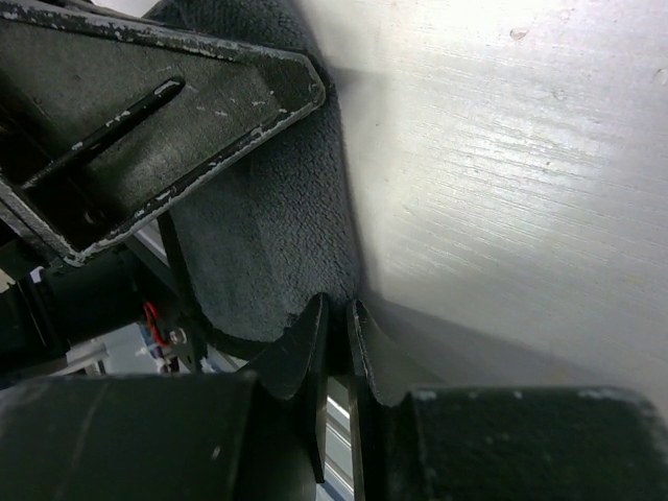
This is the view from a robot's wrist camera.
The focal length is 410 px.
(1) Depth to pixel (427, 26), please. (Unit: inches) Roughly is fine.
Solution: 4 inches
(2) How far away from the viewer does pixel (567, 294) sit in inches? Roughly is fine.
Solution: 4 inches
(3) How far does pixel (488, 253) lie from the point of view of this shot in inches? Roughly is fine.
Solution: 4 inches
(4) Does pixel (435, 140) lie farther from the camera than pixel (617, 217)? Answer yes or no.
Solution: yes
(5) which one closer to camera, pixel (342, 472) or pixel (623, 253)?
Solution: pixel (623, 253)
